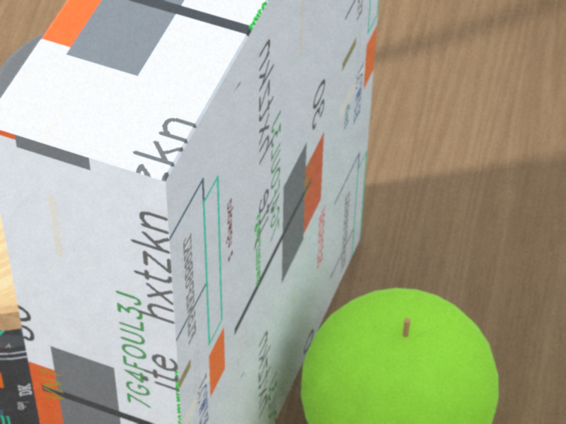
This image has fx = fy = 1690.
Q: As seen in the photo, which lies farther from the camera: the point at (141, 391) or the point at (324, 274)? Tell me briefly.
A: The point at (324, 274), it's more distant.
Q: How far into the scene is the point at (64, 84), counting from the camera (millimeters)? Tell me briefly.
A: I'd say 507 millimeters.
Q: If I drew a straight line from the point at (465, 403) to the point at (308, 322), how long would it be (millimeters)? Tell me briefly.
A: That's roughly 97 millimeters.
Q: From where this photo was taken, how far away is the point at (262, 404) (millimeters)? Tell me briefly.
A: Estimated at 710 millimeters.
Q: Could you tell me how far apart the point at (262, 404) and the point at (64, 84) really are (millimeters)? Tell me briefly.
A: Around 242 millimeters, point to point.
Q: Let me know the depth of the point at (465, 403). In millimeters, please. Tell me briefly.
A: Roughly 681 millimeters from the viewpoint.
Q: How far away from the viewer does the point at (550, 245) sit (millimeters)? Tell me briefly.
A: 811 millimeters.
